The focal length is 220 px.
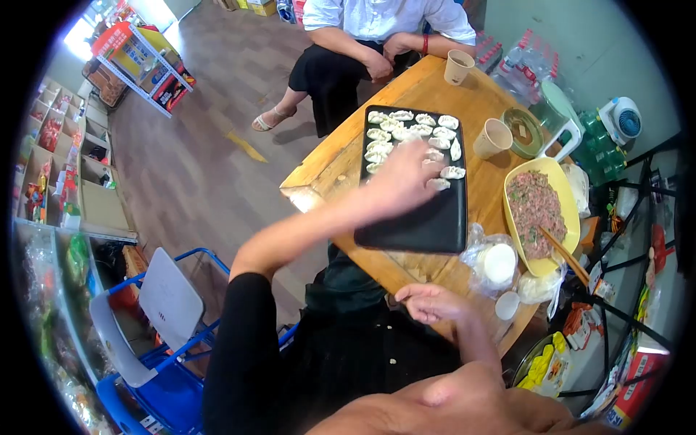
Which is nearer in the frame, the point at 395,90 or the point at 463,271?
the point at 463,271

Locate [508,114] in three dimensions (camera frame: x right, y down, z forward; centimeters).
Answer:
(40.7, -27.9, 42.7)

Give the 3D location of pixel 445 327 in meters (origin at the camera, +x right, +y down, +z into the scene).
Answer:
(0.196, 0.224, 0.405)

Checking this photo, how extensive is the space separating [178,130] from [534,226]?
6.475 feet

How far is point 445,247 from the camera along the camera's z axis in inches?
17.03

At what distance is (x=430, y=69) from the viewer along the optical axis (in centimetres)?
49.9

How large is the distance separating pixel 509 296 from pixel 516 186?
0.243m

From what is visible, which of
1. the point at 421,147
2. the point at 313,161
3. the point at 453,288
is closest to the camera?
the point at 421,147

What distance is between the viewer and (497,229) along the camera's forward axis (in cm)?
42.7

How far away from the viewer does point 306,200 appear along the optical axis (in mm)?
445

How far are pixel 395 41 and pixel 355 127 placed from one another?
37.0 centimetres

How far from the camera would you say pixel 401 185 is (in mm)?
312

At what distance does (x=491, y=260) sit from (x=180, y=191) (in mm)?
1519

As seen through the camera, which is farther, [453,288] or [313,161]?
[313,161]

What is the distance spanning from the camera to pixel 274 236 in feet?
1.061

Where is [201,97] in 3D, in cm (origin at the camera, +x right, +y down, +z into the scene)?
(-118.4, -97.1, 123.2)

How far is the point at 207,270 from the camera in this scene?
1.068 m

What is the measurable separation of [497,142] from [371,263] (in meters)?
0.395

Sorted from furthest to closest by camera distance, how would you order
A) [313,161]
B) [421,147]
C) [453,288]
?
[313,161] → [453,288] → [421,147]

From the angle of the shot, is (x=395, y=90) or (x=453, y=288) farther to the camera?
(x=395, y=90)

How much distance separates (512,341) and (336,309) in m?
0.458

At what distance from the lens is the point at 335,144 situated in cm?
46.9

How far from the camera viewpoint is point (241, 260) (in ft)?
1.041
